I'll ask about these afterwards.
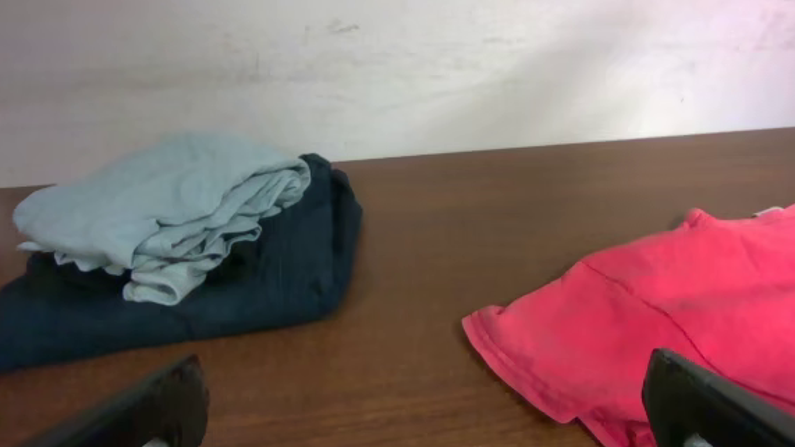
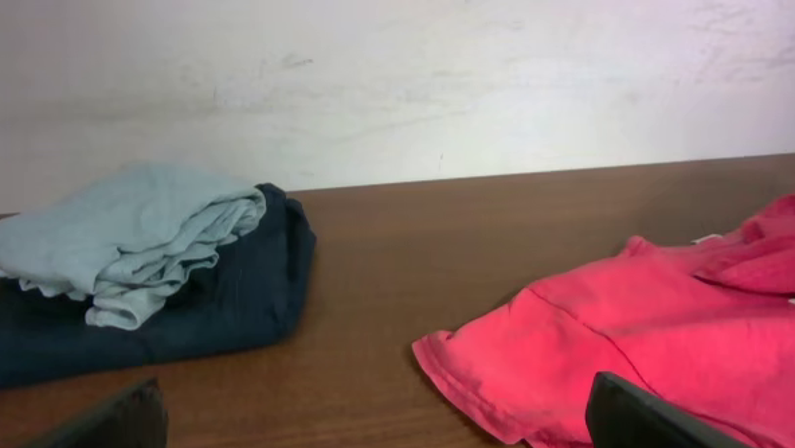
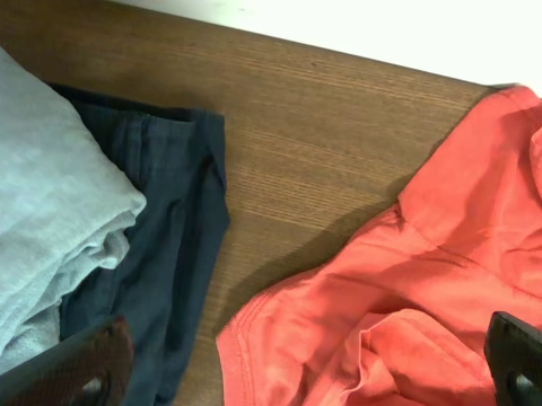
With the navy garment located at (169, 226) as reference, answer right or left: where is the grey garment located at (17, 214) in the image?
Left.
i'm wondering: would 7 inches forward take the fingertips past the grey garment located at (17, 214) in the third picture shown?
Yes.
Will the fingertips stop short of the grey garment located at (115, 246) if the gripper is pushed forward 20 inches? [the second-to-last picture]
No.
